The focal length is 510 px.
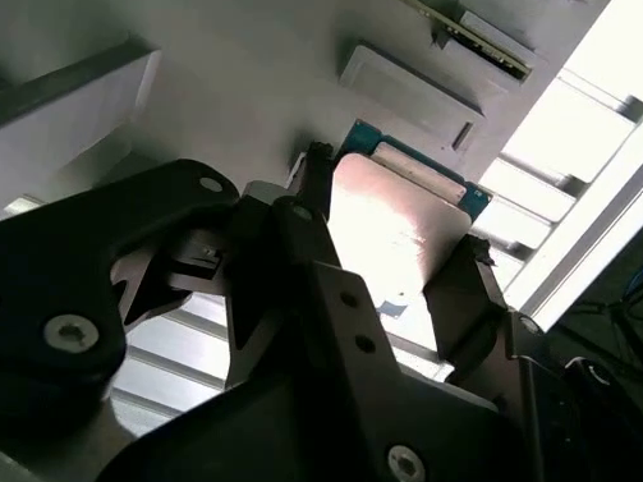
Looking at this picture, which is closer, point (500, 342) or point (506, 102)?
point (500, 342)

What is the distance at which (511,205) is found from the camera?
9.18 inches

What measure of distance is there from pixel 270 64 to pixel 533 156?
120 mm

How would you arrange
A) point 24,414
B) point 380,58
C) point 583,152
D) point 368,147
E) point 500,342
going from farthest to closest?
point 583,152, point 380,58, point 368,147, point 500,342, point 24,414

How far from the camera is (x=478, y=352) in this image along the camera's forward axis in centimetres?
11.9

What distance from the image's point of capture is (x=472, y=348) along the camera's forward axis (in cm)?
12.3

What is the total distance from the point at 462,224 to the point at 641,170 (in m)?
0.130

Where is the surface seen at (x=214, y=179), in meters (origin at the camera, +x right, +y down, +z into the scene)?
(-0.023, -0.013, 0.112)

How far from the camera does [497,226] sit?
9.45 inches

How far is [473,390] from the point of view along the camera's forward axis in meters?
0.105

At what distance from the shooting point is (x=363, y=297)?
89mm

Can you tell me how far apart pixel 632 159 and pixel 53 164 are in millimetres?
228

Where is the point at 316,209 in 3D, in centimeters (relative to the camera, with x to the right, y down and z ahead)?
(-0.1, -0.7, 11.5)

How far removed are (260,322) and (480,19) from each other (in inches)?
5.20

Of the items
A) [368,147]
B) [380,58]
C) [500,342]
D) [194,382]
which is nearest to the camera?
[500,342]

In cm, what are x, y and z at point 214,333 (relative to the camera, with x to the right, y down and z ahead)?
(-6.0, 5.2, 29.1)

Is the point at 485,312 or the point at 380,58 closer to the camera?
the point at 485,312

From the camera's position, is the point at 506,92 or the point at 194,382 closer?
the point at 506,92

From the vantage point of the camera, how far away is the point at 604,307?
3.583 feet

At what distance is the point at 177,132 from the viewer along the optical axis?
0.733 ft

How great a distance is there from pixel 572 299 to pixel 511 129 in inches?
4.08

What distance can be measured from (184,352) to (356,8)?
20.8 centimetres

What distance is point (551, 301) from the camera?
0.257 metres
